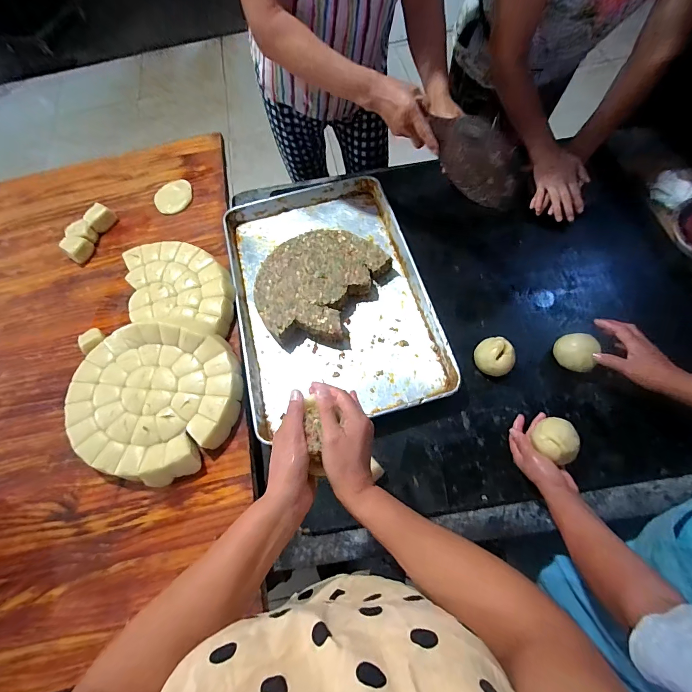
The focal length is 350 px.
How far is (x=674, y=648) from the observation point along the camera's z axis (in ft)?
0.92

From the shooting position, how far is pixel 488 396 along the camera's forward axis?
0.70m

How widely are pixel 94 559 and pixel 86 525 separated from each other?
0.07 metres

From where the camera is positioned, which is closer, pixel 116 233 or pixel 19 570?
pixel 19 570

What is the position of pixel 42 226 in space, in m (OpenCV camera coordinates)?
(-0.815, -0.320, 0.941)

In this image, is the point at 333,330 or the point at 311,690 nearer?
the point at 311,690

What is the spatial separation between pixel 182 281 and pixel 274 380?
30.1cm

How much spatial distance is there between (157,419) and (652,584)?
75.3cm

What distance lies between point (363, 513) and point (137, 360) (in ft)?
1.85

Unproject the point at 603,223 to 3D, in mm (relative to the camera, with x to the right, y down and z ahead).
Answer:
(603, -287, 821)

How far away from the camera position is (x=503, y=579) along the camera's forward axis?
31.0 cm

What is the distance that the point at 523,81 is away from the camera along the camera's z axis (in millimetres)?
768

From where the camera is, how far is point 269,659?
0.26 metres

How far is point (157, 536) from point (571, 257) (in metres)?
1.02

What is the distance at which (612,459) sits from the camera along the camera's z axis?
0.63 m

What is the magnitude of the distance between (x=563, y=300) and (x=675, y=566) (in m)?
0.50

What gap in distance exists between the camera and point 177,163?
3.237 feet

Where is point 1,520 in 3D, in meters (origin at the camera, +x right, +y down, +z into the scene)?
(-0.635, 0.321, 0.646)

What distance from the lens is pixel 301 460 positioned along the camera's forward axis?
0.38 m

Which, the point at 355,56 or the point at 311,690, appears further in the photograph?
the point at 355,56

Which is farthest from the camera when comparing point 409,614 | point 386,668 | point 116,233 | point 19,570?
point 116,233

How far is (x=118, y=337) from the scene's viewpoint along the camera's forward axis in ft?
2.34

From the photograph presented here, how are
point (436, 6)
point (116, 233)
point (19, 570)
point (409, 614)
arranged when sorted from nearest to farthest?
point (409, 614) → point (19, 570) → point (436, 6) → point (116, 233)
